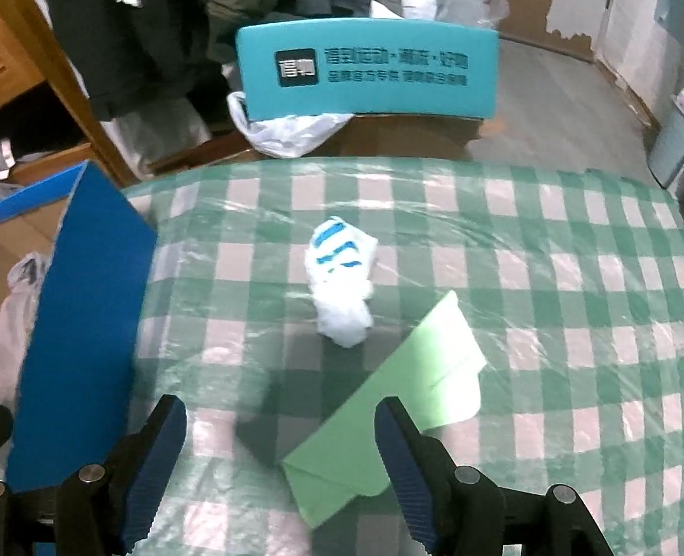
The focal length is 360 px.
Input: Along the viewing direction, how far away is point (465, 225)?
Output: ~30.5 cm
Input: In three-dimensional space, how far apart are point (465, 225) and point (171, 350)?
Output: ~26.6 cm
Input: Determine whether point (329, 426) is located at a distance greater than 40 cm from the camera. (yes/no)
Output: no
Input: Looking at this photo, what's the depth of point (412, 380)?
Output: ~25.3 cm
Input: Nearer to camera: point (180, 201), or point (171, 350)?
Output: point (171, 350)
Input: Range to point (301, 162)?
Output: ~32.6 cm
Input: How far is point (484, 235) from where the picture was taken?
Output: ~30.2 cm
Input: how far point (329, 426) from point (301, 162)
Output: ~23.2 cm
